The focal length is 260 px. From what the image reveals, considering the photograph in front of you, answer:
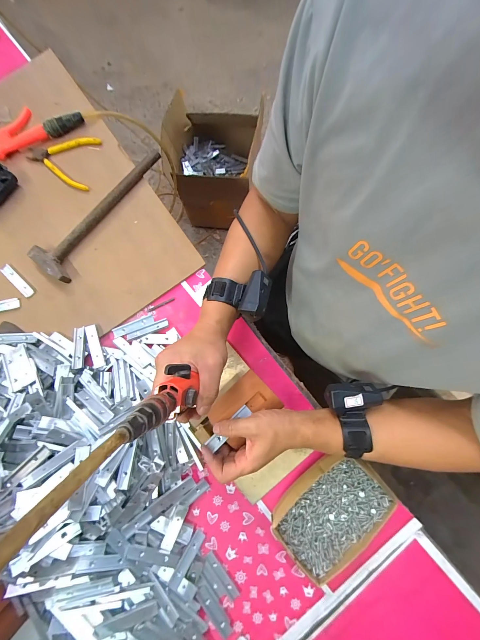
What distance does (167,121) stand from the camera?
0.874 metres

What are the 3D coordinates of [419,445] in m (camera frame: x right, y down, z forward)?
(0.222, 0.155, 0.323)

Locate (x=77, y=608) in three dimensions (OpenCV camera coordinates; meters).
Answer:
(-0.228, 0.404, 0.366)

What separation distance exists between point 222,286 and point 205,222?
0.833 metres

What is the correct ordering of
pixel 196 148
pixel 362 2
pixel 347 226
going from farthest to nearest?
pixel 196 148
pixel 347 226
pixel 362 2

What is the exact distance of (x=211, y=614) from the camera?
414 millimetres

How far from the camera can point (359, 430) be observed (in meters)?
0.341

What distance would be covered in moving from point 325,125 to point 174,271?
0.344 meters

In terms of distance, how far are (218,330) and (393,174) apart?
25.4cm

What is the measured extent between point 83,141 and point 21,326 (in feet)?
1.226

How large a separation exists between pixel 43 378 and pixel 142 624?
0.405 meters

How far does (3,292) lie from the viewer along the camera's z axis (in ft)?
1.585

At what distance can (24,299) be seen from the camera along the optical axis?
48.3cm

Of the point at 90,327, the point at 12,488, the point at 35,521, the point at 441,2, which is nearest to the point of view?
the point at 35,521

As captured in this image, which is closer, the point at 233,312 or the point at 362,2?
the point at 362,2

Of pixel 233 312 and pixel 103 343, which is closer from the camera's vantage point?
pixel 233 312

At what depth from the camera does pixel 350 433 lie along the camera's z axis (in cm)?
34.1

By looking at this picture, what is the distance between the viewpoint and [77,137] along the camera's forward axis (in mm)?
510

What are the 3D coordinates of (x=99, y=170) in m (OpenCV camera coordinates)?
(-0.278, -0.297, 0.517)

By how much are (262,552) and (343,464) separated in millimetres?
203

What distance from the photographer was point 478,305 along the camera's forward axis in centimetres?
20.4

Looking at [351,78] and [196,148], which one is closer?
[351,78]

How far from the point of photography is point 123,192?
1.600ft
